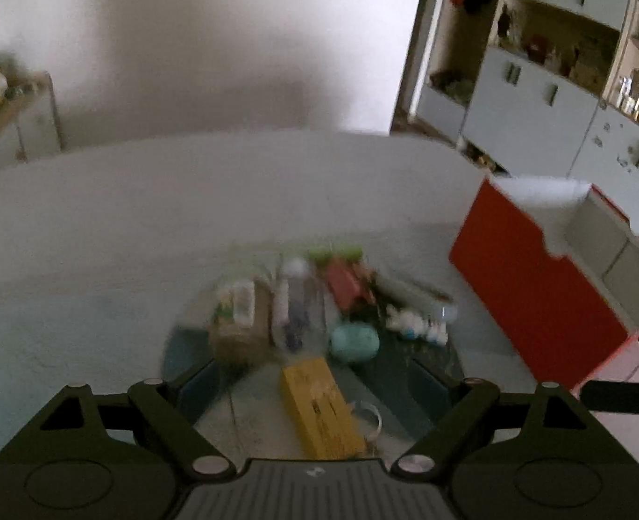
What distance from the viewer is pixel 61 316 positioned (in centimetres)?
22.8

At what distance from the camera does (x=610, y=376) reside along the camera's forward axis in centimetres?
26.9

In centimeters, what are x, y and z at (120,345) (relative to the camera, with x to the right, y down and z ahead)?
(-14.8, 6.2, 22.4)

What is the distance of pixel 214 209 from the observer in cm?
37.0

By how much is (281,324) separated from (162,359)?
0.092 metres

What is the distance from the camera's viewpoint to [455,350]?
27.6 centimetres

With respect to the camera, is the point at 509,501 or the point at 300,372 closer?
the point at 509,501

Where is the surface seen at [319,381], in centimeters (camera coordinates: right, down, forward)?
(0.0, 8.1, 22.5)

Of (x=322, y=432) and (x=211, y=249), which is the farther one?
(x=211, y=249)

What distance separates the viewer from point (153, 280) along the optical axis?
0.914 ft

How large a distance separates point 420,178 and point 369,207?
0.122 meters

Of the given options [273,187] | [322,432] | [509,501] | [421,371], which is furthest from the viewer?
[273,187]

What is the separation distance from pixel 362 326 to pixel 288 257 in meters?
0.107

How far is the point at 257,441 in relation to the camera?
0.652ft

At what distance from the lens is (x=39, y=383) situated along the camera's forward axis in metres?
0.180

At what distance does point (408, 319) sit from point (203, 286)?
0.173 metres

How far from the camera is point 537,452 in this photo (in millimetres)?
53
